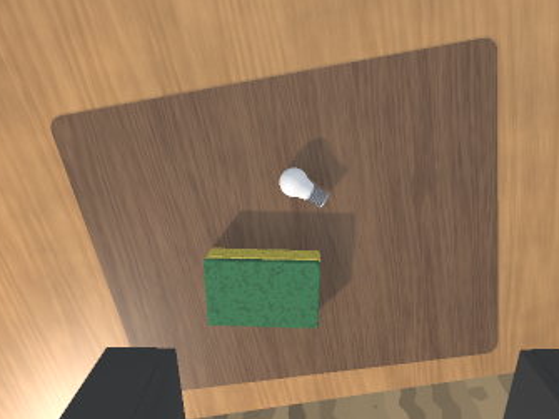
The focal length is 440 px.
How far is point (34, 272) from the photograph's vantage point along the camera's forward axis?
40.6cm

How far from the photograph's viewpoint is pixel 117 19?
34.0cm

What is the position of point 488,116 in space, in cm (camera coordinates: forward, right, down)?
(33.9, 16.1, -7.1)

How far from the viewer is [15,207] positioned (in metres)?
0.389

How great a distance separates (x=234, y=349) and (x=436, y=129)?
0.269m

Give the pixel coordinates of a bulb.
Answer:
(301, 187)

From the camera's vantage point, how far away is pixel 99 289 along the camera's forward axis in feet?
1.336

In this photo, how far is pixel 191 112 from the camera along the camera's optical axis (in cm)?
35.4

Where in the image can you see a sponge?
(262, 287)

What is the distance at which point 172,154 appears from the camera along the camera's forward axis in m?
0.365

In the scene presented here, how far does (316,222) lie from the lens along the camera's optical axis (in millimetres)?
373

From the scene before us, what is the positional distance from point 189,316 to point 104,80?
0.696 feet

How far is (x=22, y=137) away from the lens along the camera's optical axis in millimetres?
370

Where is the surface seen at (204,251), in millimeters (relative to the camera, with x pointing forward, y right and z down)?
(388, -66, 38)
